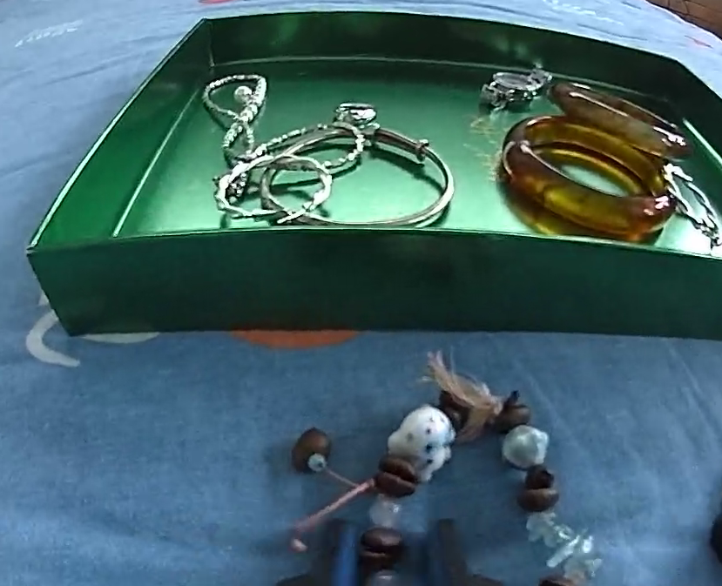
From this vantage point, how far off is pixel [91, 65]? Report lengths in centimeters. 33.0 centimeters
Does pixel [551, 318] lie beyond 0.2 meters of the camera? no
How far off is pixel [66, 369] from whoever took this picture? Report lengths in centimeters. 13.8 centimeters
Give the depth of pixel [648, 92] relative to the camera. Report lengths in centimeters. 30.1 centimeters
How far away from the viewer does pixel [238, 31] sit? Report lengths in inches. 11.3 inches
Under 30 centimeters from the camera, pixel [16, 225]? yes
